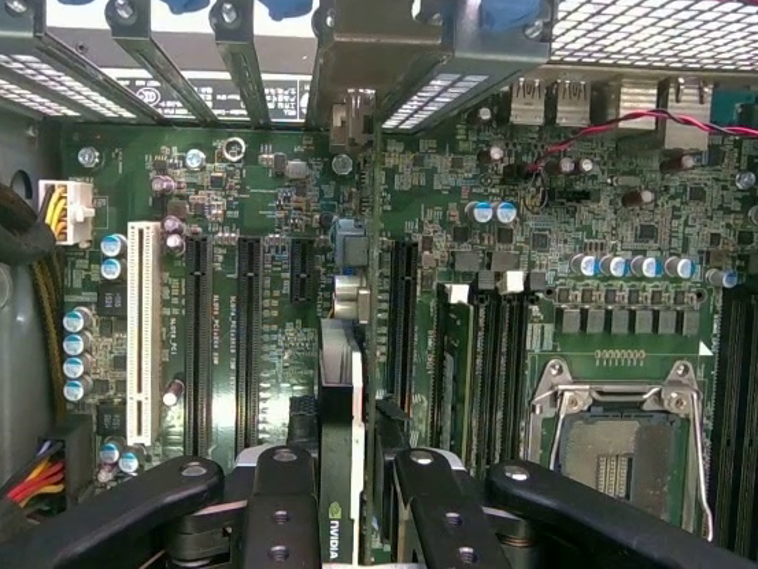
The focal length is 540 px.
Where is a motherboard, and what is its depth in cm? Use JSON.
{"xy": [540, 311], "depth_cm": 22.0}
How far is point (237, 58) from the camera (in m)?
0.119
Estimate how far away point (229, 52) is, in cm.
11.4
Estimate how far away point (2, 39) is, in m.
0.105
